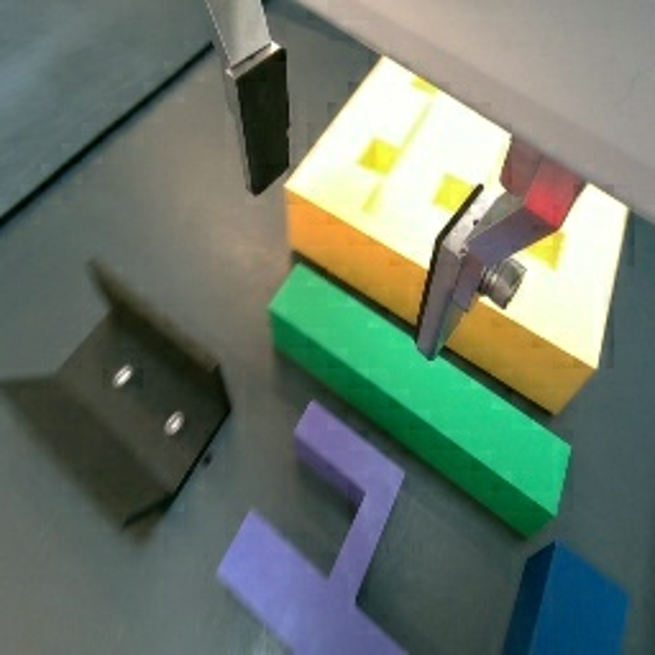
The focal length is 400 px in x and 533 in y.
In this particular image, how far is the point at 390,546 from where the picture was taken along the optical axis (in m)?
0.246

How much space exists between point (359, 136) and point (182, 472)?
23.8 cm

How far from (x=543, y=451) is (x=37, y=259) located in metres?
0.404

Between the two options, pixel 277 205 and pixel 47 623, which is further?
pixel 277 205

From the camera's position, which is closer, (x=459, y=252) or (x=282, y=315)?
(x=459, y=252)

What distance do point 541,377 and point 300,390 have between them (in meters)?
0.165

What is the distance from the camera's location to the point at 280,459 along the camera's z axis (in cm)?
26.9

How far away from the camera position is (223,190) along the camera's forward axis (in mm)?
381

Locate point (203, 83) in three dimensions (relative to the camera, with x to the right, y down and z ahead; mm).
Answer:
(-135, -212, 460)

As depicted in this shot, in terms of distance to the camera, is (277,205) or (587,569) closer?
(587,569)

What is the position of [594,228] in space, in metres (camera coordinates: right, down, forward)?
(0.201, -0.054, 0.290)

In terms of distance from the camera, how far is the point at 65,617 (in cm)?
22.7

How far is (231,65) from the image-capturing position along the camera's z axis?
5.96 inches

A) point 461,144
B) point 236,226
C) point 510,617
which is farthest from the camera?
point 236,226

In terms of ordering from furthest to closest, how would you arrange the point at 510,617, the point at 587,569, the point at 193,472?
1. the point at 193,472
2. the point at 510,617
3. the point at 587,569

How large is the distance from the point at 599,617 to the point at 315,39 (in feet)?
1.683

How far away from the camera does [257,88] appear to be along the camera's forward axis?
0.514 feet

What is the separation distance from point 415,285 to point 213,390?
150 mm

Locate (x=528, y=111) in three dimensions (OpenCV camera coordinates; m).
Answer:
(0.032, -0.025, 0.060)

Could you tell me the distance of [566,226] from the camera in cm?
29.1

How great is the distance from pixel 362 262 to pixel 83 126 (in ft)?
1.006

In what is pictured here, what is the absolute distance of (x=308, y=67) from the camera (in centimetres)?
47.6

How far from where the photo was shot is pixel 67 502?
25.4 centimetres
